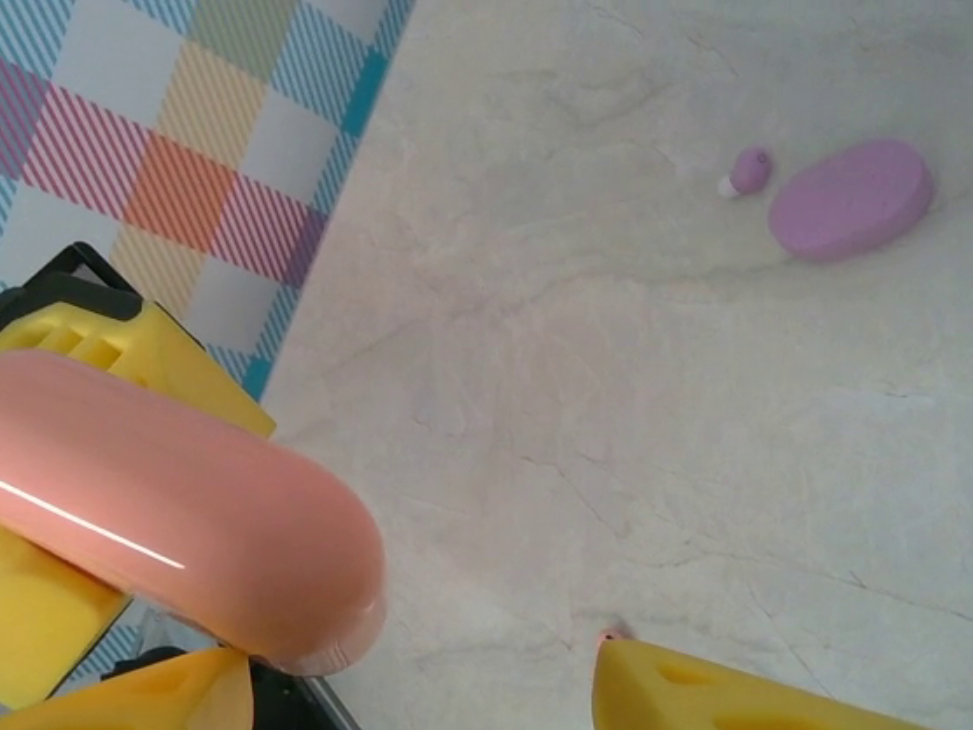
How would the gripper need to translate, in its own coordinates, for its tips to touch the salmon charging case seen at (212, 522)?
left by 22 millimetres; up by 30 millimetres; back by 7 millimetres
